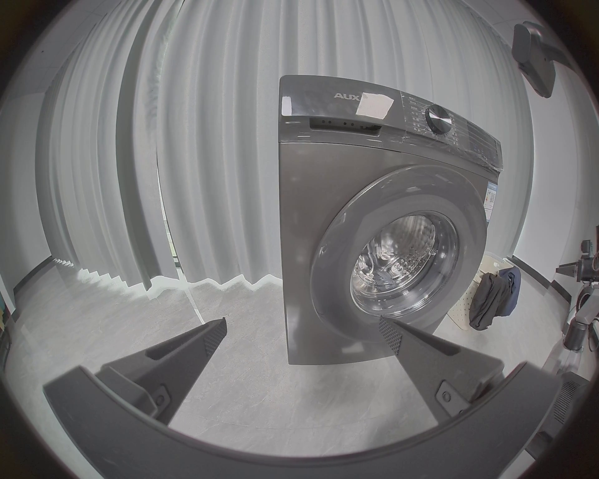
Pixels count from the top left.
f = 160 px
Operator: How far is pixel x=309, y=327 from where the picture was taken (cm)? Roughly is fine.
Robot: 42
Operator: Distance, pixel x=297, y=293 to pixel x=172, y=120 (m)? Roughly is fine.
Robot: 0.98
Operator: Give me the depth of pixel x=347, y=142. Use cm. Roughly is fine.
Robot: 24
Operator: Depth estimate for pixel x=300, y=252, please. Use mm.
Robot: 325
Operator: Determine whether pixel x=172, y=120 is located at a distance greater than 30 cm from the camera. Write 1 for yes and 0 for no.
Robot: 1
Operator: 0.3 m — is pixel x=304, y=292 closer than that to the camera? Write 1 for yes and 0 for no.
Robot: 0
